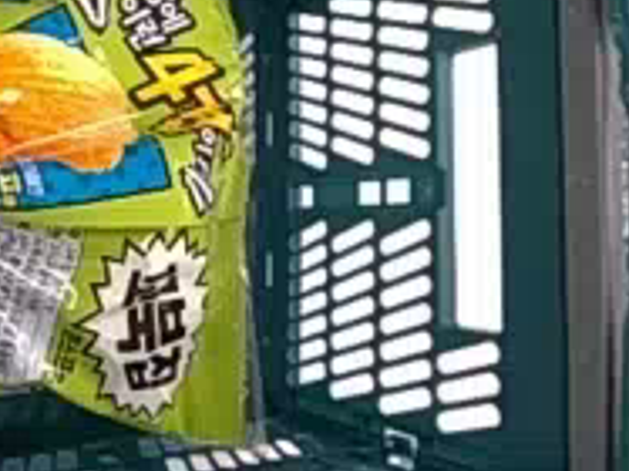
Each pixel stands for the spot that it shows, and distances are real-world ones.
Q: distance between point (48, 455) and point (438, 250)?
about 15.0 centimetres
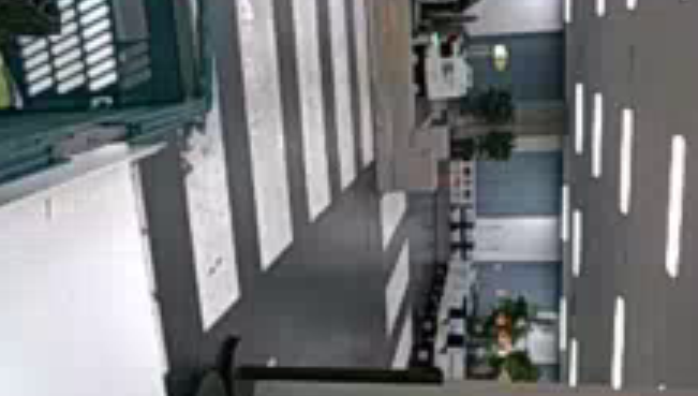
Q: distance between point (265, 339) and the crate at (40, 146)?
about 322.8 centimetres
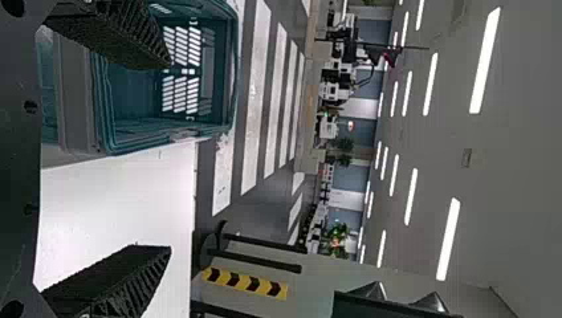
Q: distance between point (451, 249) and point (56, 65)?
about 453.8 centimetres
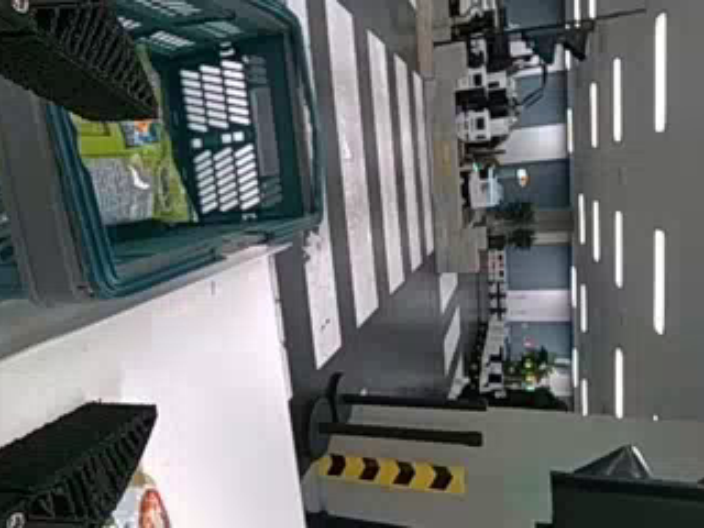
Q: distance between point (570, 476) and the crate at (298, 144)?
about 159.8 centimetres
